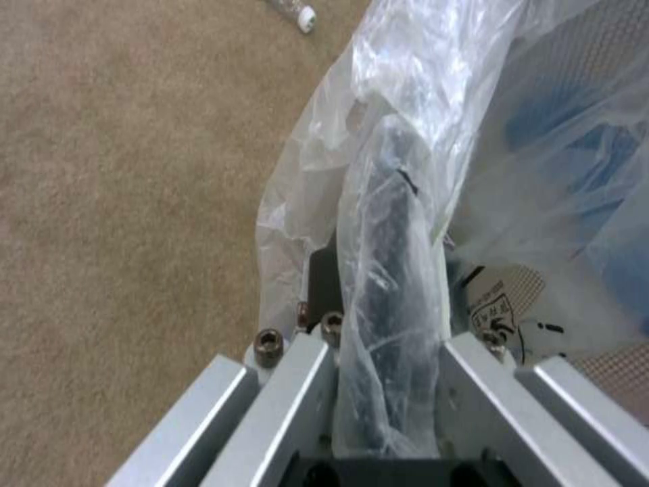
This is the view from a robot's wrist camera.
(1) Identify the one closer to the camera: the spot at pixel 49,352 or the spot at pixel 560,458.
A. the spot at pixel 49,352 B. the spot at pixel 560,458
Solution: B
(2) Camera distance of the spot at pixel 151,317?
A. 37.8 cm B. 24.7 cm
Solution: A
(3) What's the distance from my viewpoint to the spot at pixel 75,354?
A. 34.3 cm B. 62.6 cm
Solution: A
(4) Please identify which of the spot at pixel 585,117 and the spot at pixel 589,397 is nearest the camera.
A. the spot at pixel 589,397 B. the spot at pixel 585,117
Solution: A
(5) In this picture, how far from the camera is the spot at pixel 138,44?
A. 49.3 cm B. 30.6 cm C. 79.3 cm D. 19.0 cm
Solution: A
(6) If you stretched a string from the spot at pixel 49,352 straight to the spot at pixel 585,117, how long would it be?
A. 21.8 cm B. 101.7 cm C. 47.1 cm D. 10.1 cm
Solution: C
